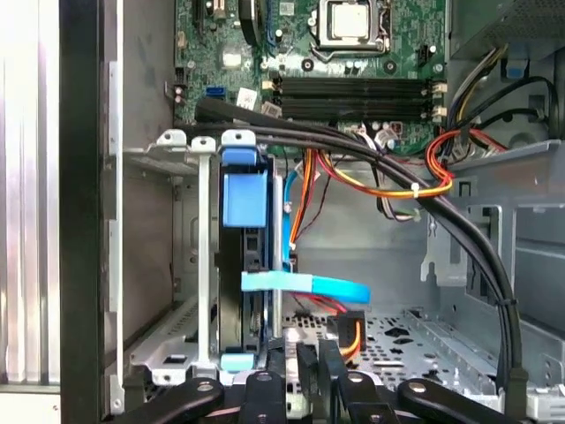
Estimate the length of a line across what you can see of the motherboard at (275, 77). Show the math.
Actual size: about 24.1 cm
Endpoints: (176, 77), (442, 77)
Size in pixels = 442 - 176 = 266 px
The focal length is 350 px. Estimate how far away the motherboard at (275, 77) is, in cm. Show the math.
Depth = focal length * actual size / size in pixels = 350 * 24.1 / 266 = 31.7 cm
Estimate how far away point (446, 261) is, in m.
0.28
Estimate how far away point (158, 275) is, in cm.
28.3
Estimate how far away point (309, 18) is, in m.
0.31
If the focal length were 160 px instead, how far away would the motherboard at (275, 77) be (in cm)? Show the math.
Depth = focal length * actual size / size in pixels = 160 * 24.1 / 266 = 14.5 cm
